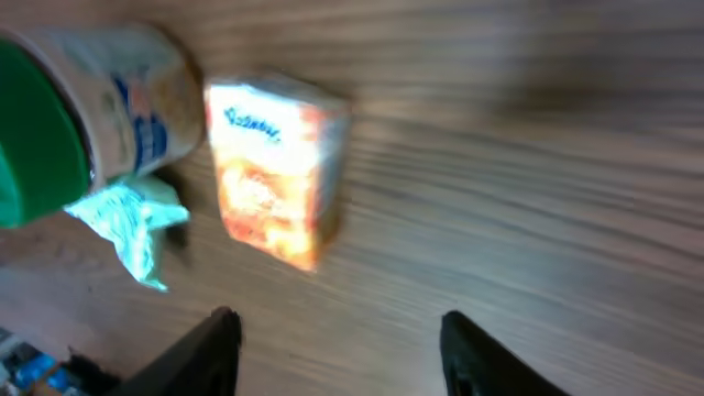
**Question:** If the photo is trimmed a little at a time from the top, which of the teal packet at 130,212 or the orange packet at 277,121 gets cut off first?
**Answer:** The orange packet

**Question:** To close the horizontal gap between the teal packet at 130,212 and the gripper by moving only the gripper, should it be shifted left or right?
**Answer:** Left

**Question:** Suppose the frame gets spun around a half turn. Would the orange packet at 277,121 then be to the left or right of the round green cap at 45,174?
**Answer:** Left

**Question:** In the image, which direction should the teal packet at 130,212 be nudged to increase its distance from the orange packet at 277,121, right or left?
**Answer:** Left

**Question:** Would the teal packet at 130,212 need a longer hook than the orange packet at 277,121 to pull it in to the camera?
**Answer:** Yes

